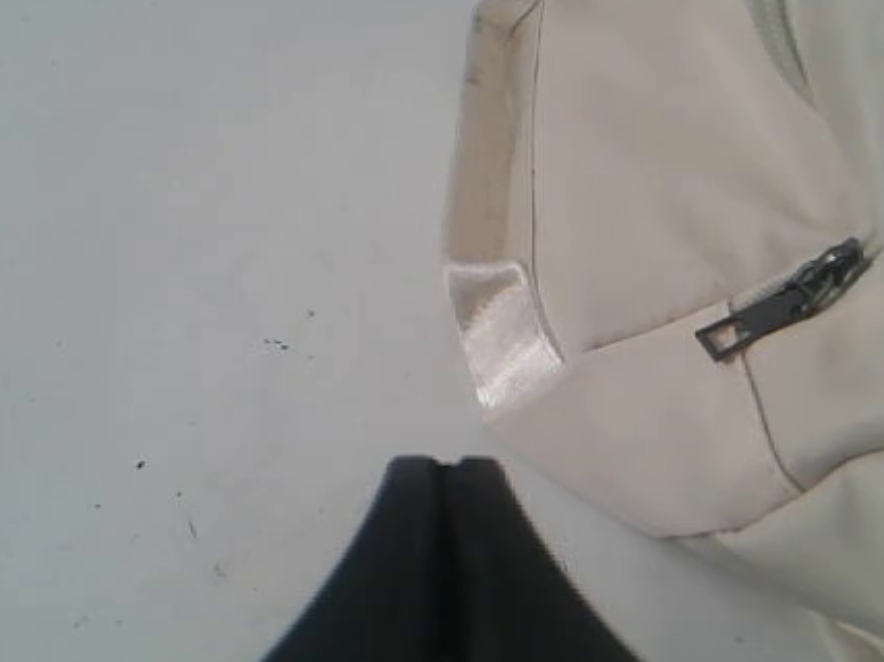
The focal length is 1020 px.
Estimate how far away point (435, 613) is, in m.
0.089
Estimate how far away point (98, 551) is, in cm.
27.5
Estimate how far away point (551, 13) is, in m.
0.370
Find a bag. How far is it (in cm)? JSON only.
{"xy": [771, 214], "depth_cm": 24.9}
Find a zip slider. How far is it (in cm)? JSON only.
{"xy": [820, 280], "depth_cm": 22.7}
